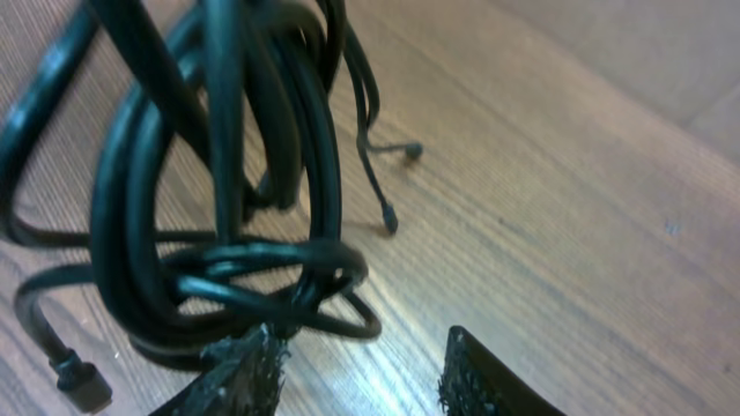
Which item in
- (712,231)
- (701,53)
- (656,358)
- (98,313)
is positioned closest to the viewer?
(98,313)

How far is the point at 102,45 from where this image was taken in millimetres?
367

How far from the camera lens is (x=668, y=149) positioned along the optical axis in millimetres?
381

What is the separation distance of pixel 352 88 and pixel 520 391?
34.6 cm

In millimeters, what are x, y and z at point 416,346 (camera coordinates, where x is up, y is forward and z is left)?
(-94, 252, -33)

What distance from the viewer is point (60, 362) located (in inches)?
8.82

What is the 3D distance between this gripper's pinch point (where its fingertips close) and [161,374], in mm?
194

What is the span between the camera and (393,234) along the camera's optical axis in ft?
0.96

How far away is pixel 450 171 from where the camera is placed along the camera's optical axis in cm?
33.2

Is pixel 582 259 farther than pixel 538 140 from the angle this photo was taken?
No

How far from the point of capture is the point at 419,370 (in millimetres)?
244

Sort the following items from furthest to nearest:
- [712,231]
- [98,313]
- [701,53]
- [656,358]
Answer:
1. [701,53]
2. [712,231]
3. [656,358]
4. [98,313]

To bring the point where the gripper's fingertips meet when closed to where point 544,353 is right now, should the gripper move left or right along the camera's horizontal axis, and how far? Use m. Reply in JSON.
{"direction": "right", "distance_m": 0.123}

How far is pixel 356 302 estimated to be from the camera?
25.0 centimetres

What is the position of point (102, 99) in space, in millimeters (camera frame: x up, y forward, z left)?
(94, 332, 236)

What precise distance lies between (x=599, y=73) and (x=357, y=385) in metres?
0.43

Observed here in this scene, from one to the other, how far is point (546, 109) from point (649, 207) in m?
0.13

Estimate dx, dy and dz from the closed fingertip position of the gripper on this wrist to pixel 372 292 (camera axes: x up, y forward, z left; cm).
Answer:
(-2.7, 17.3, -0.4)

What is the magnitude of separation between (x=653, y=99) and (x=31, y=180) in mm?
595

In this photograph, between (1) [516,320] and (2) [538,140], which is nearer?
(1) [516,320]

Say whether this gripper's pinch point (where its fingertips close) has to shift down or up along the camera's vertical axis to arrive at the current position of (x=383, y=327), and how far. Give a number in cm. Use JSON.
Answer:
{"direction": "down", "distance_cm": 4.8}

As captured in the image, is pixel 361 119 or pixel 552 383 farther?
pixel 361 119

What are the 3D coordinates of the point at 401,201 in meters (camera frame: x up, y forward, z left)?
(0.004, 0.311, -0.029)

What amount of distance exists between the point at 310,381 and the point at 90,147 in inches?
10.12

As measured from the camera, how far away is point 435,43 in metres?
0.43

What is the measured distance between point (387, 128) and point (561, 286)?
0.20 meters

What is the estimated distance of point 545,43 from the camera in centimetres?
45.3
